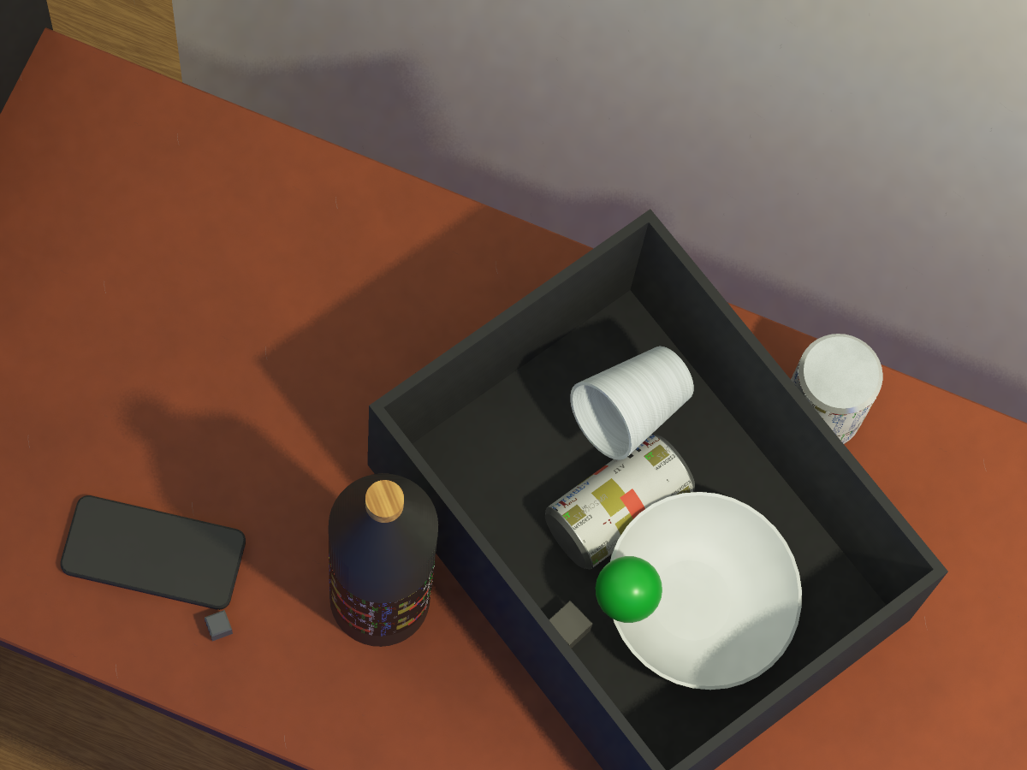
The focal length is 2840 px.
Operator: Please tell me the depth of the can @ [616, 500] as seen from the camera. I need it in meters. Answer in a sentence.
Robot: The camera is 2.46 m from the can @ [616, 500].
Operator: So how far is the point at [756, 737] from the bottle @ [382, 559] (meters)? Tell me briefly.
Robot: 0.42 m or so.
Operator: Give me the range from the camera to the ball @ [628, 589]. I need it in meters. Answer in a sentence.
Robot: That's 2.38 m.
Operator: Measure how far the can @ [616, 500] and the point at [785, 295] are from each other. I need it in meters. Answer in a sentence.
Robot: I'd say 0.83 m.
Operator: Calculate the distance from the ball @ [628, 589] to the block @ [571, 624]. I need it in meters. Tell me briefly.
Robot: About 0.10 m, straight-line.
